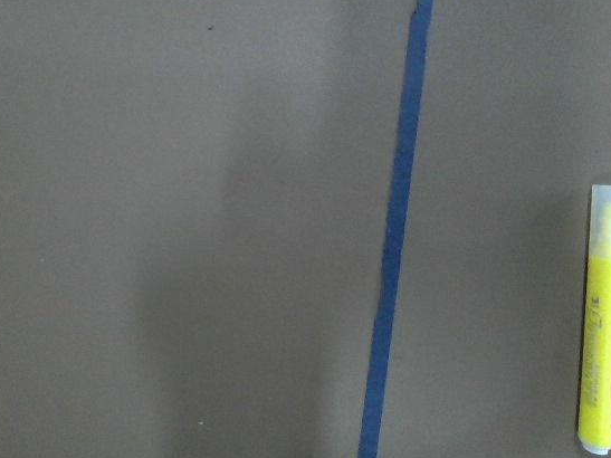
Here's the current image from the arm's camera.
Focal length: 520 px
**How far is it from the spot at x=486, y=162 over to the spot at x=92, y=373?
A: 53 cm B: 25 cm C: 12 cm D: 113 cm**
B

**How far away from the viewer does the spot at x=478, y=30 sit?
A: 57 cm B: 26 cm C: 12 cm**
B

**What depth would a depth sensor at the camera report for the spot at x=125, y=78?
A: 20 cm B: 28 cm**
B

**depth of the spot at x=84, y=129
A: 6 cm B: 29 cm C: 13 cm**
B

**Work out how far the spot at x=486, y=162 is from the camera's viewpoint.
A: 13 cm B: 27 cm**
B

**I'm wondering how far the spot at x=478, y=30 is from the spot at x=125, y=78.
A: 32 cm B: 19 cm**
B

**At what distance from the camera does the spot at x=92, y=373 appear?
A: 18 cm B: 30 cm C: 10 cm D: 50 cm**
B

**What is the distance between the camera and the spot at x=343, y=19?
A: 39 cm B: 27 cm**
B

